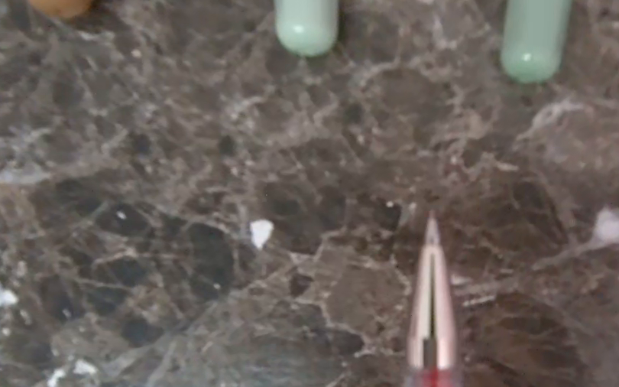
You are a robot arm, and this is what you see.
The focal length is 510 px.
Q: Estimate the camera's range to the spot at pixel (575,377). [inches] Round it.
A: The depth is 3 in.
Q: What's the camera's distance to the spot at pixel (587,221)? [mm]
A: It's roughly 88 mm from the lens.
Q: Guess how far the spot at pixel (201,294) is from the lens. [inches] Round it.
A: 4 in from the camera.
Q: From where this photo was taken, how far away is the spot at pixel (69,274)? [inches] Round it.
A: Depth: 4 in.
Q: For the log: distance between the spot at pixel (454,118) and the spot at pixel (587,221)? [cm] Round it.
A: About 3 cm, straight-line.
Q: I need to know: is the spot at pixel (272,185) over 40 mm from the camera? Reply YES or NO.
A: YES
